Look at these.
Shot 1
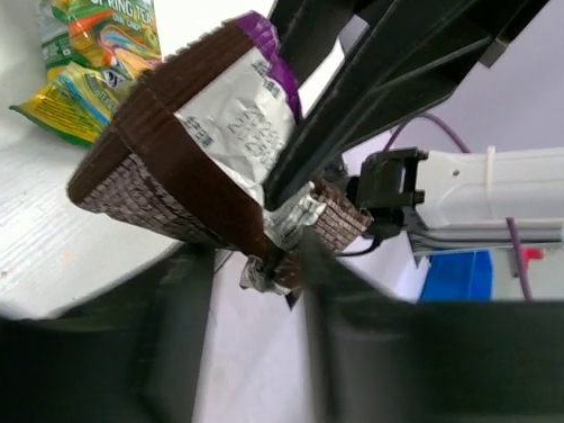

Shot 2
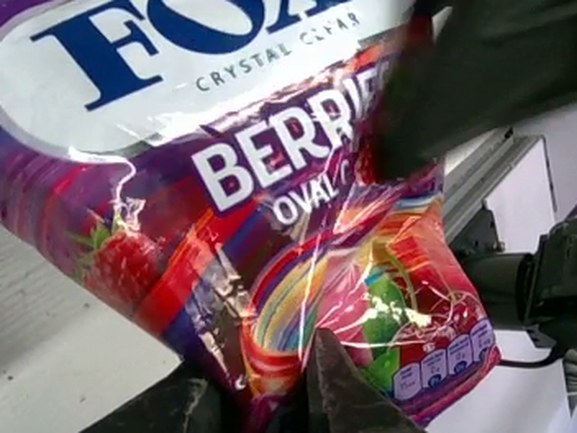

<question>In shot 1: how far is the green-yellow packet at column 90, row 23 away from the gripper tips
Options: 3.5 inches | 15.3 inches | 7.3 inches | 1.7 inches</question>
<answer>7.3 inches</answer>
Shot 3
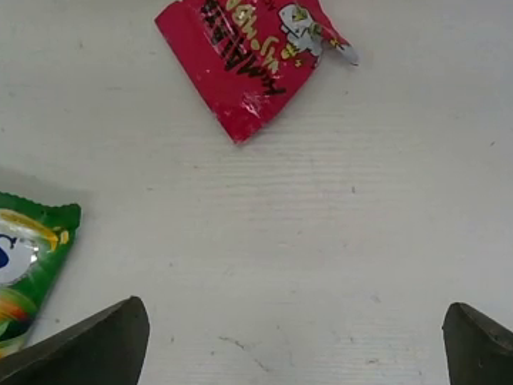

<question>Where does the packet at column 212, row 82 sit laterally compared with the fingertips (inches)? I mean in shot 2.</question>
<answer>0.4 inches left</answer>
